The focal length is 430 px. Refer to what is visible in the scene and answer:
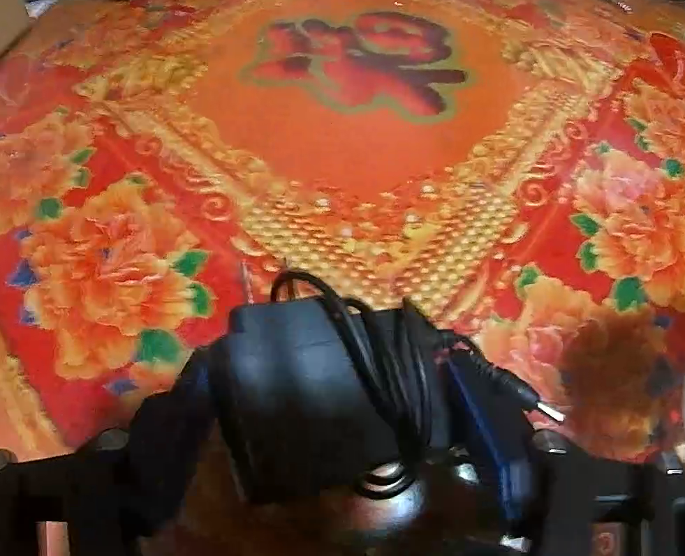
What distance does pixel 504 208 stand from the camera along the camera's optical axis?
190 mm

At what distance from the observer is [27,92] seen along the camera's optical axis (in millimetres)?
252

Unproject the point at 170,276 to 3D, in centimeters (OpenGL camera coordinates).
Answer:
(-7.3, 0.0, -17.3)

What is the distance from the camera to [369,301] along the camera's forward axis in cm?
16.8

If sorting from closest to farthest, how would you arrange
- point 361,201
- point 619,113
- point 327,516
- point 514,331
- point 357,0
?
1. point 327,516
2. point 514,331
3. point 361,201
4. point 619,113
5. point 357,0

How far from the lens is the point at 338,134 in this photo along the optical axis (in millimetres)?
214

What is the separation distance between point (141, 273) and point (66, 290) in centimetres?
4.0

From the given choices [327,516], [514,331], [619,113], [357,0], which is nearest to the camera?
[327,516]

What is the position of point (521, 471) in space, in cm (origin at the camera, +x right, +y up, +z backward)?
(3.5, -3.8, -7.2)

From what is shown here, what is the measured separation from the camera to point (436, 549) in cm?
12.2

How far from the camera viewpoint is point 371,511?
0.428 ft

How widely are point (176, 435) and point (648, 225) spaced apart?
0.23 m

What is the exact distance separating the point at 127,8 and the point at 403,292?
0.38 m

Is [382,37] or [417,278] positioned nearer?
[417,278]

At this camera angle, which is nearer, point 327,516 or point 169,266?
point 327,516

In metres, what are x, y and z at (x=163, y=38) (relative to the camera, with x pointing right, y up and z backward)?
(-0.139, 0.184, -0.274)

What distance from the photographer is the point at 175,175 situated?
20.1 cm

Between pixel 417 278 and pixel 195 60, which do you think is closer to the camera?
pixel 417 278

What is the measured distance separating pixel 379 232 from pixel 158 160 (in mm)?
124

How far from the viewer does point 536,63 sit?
0.835 ft

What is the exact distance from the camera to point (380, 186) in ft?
0.64

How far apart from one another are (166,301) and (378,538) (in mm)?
123

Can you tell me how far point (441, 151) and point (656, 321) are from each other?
138 mm
